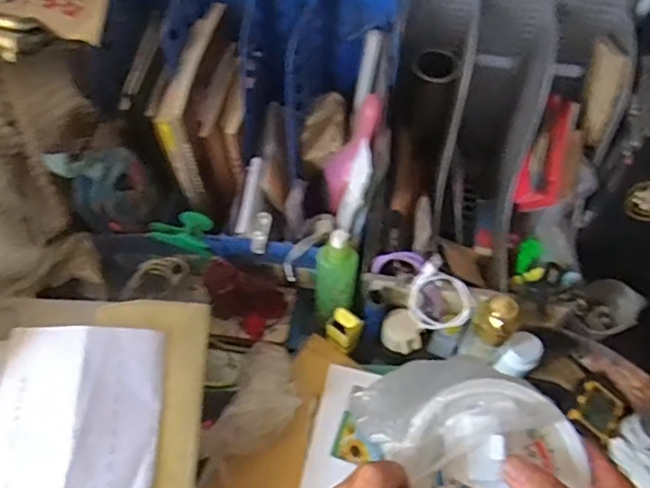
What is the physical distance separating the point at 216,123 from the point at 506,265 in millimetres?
382

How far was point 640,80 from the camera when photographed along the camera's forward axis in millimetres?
591

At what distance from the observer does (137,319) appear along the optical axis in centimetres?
58.2

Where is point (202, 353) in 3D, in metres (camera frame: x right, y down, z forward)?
(-0.125, 0.112, 0.594)

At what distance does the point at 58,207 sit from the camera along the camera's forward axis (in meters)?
0.675

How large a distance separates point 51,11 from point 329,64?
324 millimetres

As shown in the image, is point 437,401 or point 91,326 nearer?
point 437,401

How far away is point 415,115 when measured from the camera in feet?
2.515

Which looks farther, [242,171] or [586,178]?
[242,171]

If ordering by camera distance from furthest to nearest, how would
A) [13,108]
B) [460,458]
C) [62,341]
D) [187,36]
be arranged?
[187,36]
[13,108]
[62,341]
[460,458]

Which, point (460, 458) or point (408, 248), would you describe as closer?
point (460, 458)

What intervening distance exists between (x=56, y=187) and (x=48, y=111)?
8.3 cm

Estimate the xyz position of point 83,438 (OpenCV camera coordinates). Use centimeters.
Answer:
(-21.7, 17.5, 52.3)

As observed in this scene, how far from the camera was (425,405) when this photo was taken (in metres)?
0.428

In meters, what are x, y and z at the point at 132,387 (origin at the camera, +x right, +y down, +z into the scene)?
(-0.183, 0.136, 0.552)

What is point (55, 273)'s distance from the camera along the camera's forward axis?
68.1cm

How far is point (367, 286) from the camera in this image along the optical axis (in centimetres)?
67.5

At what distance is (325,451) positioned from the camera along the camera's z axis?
25.47 inches

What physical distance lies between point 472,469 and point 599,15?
50.7 centimetres

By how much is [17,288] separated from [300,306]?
1.087 feet

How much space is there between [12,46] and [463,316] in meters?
0.531

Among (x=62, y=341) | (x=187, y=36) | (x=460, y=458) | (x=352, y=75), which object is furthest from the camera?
(x=352, y=75)

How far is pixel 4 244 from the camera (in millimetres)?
584
